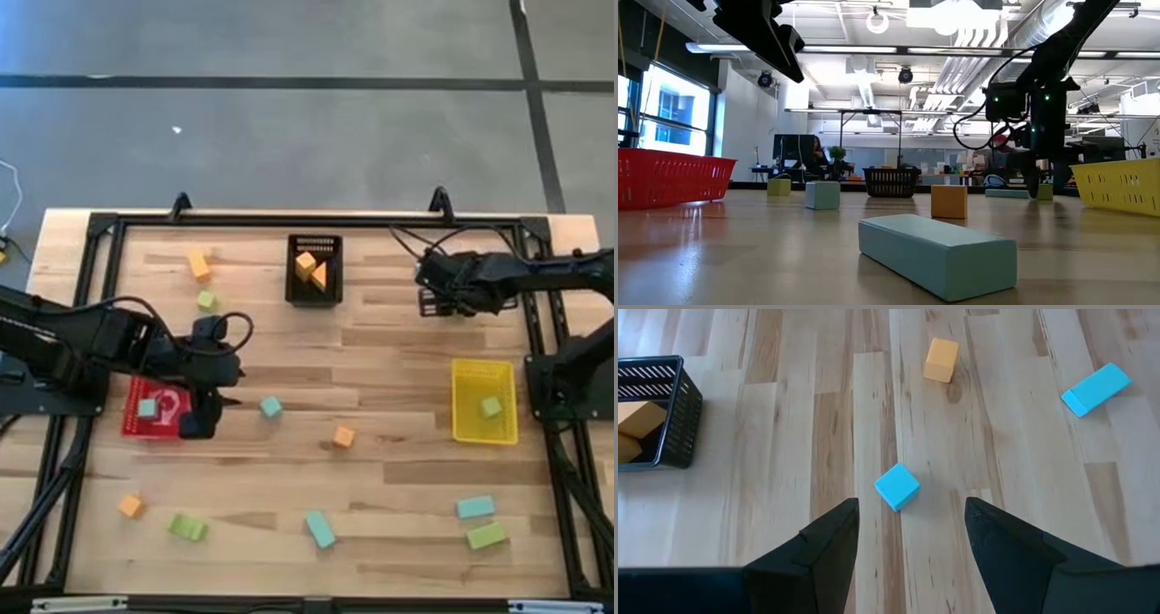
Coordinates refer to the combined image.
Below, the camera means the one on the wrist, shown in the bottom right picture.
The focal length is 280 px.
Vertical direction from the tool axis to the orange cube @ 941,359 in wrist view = Up.
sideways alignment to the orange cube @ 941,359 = Right by 4 cm.
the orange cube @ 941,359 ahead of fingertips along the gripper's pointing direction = 20 cm.
